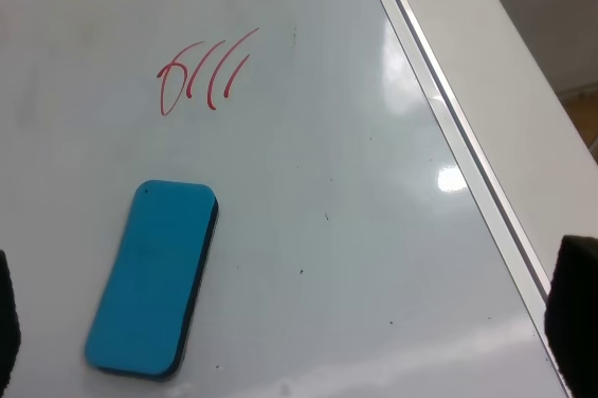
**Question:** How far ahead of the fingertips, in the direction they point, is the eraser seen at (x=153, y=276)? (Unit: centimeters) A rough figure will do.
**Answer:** ~22 centimeters

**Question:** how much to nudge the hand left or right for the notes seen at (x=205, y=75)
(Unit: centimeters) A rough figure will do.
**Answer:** left 5 centimeters

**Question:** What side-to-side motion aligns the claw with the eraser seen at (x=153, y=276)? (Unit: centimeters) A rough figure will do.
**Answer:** left 7 centimeters

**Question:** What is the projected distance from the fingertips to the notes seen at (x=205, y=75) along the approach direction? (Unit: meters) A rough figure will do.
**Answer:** ~0.37 meters

